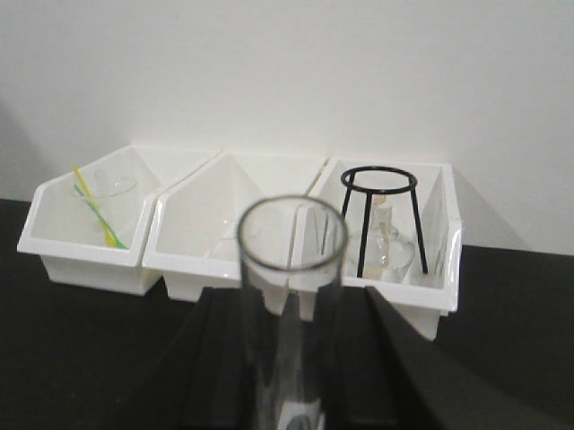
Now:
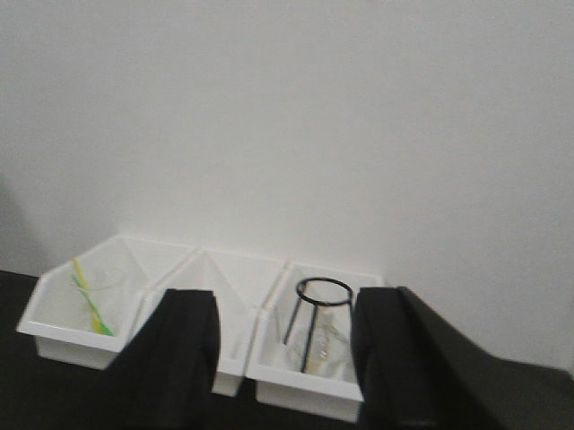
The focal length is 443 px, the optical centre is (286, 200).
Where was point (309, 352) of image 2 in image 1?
[366, 255]
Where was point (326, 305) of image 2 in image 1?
[382, 193]
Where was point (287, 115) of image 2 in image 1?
out of view
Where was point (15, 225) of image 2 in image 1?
[18, 145]
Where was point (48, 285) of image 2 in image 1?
[47, 196]
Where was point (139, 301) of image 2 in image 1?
[151, 206]
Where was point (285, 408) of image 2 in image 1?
hidden
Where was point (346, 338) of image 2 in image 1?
[410, 238]
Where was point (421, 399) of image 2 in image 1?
on the gripper
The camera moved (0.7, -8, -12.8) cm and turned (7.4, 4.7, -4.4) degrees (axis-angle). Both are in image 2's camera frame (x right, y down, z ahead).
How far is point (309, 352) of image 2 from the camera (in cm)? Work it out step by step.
Match in image 1: (366, 255)
Lens distortion: small
Corrected for the turn = (366, 255) rotated by (-7.4, -4.7, 4.4) degrees = (324, 318)
Shift in y = 318 - 352 = -34 px
Pixels from centre = 318 - 200 = 118 px
Depth = (focal length * move down - pixels from centre * move ahead) / shift = (443 * (-8) - 118 * (-12.8)) / (-34) = (-3544 - (-1510.4)) / (-34) = -2033.6 / (-34) = 59.8 cm
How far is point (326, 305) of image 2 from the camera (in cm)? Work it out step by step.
Match in image 1: (382, 193)
Lens distortion: small
Corrected for the turn = (382, 193) rotated by (-7.4, -4.7, 4.4) degrees = (343, 256)
Shift in y = 256 - 305 = -49 px
Pixels from centre = 256 - 200 = 56 px
Depth = (focal length * move down - pixels from centre * move ahead) / shift = (443 * (-8) - 56 * (-12.8)) / (-49) = (-3544 - (-716.8)) / (-49) = -2827.2 / (-49) = 57.7 cm
